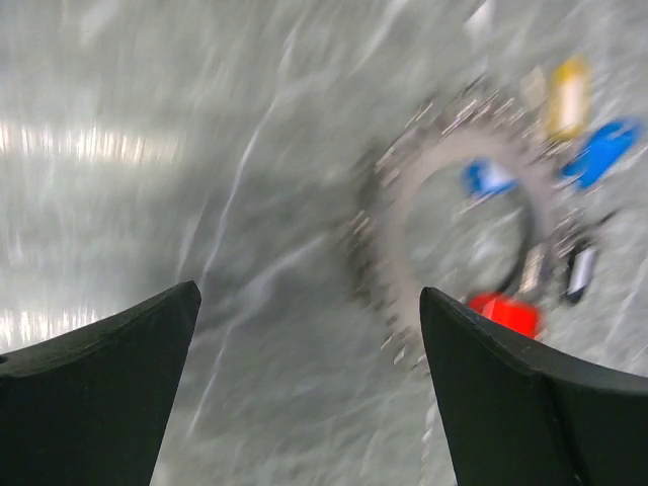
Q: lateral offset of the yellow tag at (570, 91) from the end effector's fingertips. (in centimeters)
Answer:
15.7 to the right
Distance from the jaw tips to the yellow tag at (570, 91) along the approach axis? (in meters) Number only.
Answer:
0.148
